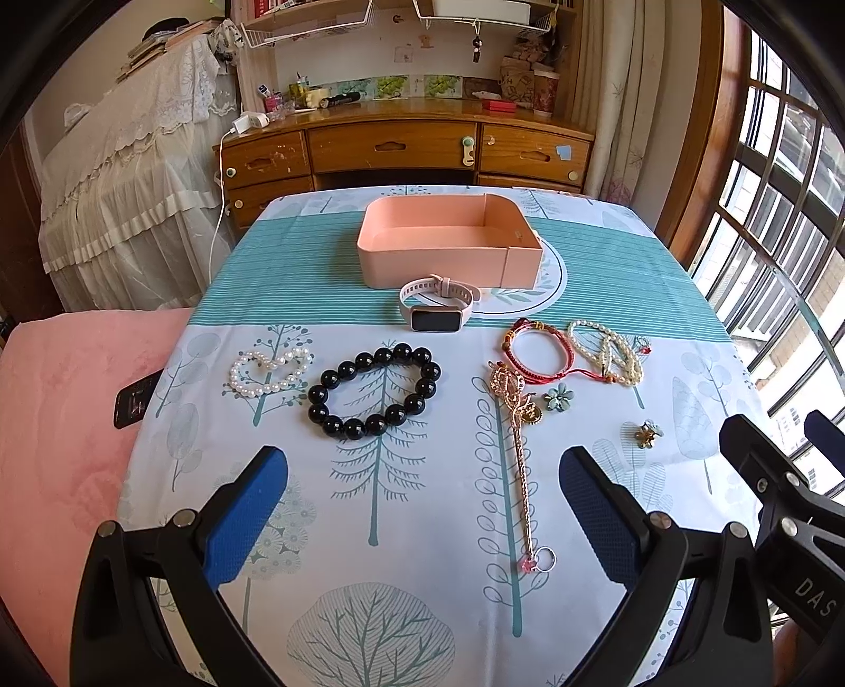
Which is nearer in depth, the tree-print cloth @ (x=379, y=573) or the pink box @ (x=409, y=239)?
the tree-print cloth
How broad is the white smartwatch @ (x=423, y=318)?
roughly 70 mm
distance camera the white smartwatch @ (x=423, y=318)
roughly 271 mm
